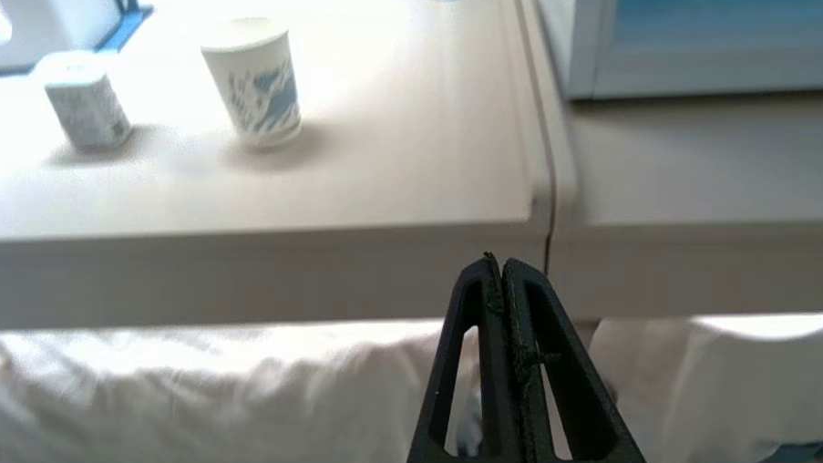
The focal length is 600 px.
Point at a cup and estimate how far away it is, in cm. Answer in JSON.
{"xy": [244, 42], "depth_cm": 42.6}
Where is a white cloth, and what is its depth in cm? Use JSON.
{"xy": [180, 441], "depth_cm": 76.1}
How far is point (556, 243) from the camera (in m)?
0.411
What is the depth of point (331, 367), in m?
0.709
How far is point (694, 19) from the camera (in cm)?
49.7
